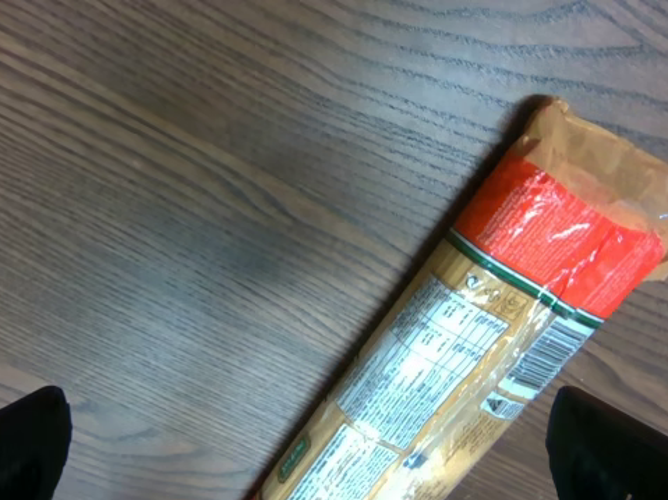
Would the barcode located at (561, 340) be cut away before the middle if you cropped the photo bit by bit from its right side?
yes

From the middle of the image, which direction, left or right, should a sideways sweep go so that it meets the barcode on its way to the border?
right

